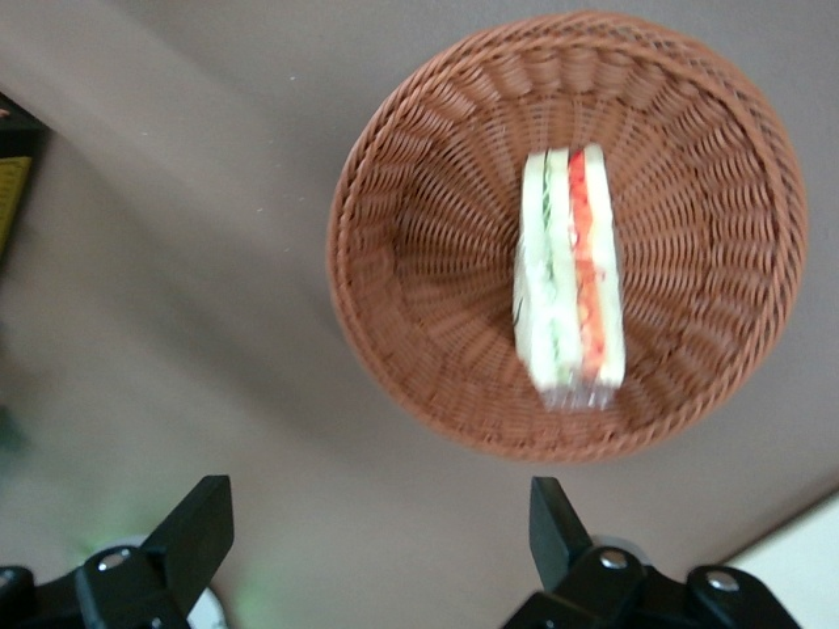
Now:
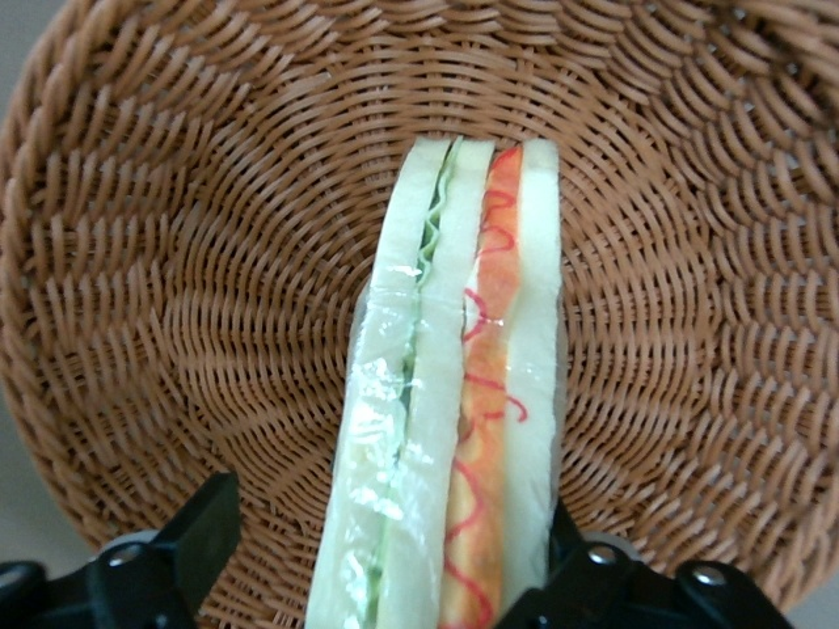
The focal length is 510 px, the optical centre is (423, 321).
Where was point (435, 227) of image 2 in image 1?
[548, 201]
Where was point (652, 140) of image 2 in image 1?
[653, 127]
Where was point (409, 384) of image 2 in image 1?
[552, 271]
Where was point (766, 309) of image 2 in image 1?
[729, 207]
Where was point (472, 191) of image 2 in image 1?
[562, 179]
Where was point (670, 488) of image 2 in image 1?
[695, 316]
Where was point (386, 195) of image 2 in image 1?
[510, 185]
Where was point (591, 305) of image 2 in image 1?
[633, 222]
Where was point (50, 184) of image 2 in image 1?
[354, 214]
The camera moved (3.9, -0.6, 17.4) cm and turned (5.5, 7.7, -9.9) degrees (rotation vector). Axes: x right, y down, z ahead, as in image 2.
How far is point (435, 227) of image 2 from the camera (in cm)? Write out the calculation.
Match in image 1: (548, 201)
Lens distortion: small
Corrected for the turn = (548, 201) rotated by (-5.5, -7.7, 9.9) degrees = (490, 270)
Parallax in x = 490 − 435 = 55 px
Pixels from centre = 490 − 423 = 67 px
Depth = (focal length × move right − pixels from centre × move ahead) / parallax = (510 × 3.9 − 67 × 17.4) / 55 = (1989 − 1165.8) / 55 = 823.2 / 55 = 15.0 cm
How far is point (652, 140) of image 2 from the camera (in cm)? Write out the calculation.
Match in image 1: (653, 127)
Lens distortion: small
Corrected for the turn = (653, 127) rotated by (-5.5, -7.7, 9.9) degrees = (593, 222)
Parallax in y = 222 − 140 = 82 px
Pixels from centre = 222 − 321 = -99 px
Depth = (focal length × move down − pixels from centre × move ahead) / parallax = (510 × (-0.6) − (-99) × 17.4) / 82 = (-306 − (-1722.6)) / 82 = 1416.6 / 82 = 17.3 cm
